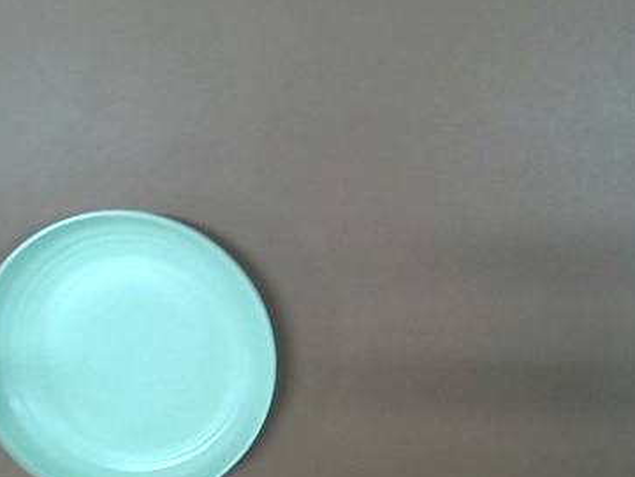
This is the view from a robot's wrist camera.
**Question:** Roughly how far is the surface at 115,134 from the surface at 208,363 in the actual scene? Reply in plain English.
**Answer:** My estimate is 162 mm.

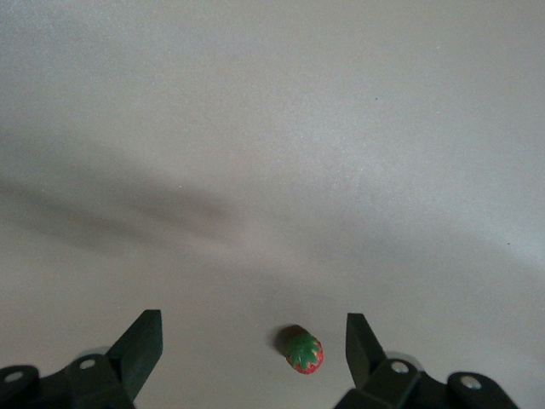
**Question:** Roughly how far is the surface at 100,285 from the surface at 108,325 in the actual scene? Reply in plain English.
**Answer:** My estimate is 33 mm.

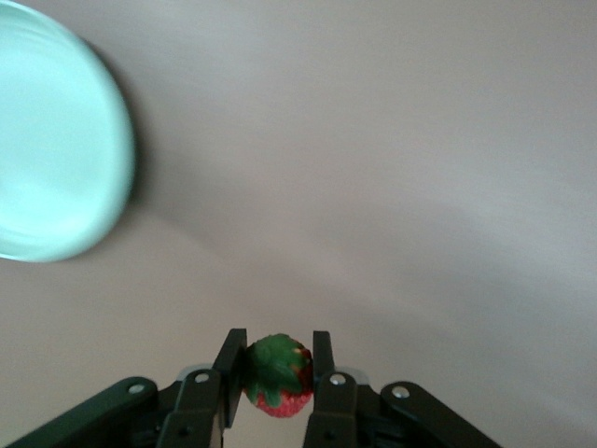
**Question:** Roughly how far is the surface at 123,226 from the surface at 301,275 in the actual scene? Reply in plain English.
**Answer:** My estimate is 161 mm.

